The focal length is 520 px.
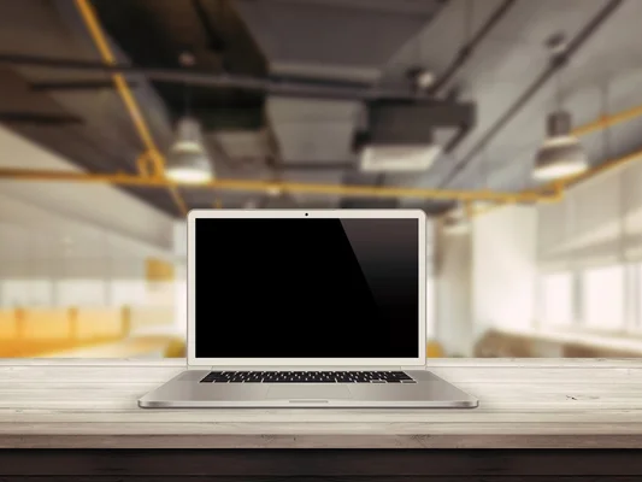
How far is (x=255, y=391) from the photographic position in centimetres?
83

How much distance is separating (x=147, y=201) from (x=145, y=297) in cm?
132

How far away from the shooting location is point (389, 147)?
369cm

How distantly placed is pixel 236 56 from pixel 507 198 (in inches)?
156

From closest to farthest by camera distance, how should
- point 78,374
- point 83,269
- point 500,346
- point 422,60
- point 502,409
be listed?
point 502,409 → point 78,374 → point 422,60 → point 83,269 → point 500,346

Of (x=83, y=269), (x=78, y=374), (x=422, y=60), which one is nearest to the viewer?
(x=78, y=374)

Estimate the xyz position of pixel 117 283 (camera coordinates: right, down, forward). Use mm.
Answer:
(-2501, 525, 6284)

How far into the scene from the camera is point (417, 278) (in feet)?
3.30

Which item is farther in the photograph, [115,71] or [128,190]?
[128,190]

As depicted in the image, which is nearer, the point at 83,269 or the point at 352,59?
the point at 352,59

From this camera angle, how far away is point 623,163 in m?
5.44

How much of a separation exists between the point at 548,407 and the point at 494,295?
8.53 m

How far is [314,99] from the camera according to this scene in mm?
3285

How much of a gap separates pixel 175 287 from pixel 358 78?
17.3 feet

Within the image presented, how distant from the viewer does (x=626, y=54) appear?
11.3 ft

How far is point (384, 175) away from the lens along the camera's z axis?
631 cm

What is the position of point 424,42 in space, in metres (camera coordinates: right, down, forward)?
(0.66, -1.26, 3.29)

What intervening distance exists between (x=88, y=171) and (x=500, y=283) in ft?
21.6

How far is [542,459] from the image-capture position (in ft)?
2.39

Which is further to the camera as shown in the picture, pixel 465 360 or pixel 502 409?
pixel 465 360

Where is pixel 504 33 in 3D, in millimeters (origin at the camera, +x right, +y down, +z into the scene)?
(1094, -1243, 3118)

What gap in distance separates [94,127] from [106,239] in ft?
6.36

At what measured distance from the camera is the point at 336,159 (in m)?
4.54
